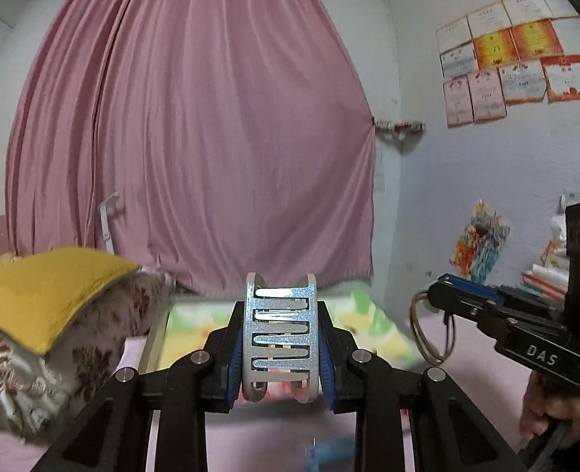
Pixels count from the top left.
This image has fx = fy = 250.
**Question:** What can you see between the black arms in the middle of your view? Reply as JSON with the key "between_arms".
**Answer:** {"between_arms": "silver slotted piece"}

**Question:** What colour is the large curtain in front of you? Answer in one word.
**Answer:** Pink

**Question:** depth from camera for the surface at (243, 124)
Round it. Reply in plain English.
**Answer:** The camera is 47 inches from the surface at (243, 124).

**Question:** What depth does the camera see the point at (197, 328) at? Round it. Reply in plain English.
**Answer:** 14 inches or so.

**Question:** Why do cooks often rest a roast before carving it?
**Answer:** So it keeps more juice

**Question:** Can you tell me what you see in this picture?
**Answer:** I see a room with a tall pink curtain, a yellow cushion on the left and papers stuck to the wall on the right, with black mechanical arms and a silver slotted piece in the foreground.

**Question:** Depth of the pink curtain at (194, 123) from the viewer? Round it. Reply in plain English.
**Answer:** Depth: 45 inches.

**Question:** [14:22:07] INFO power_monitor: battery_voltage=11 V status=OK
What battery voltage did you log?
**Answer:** The logged battery voltage was 11 V.

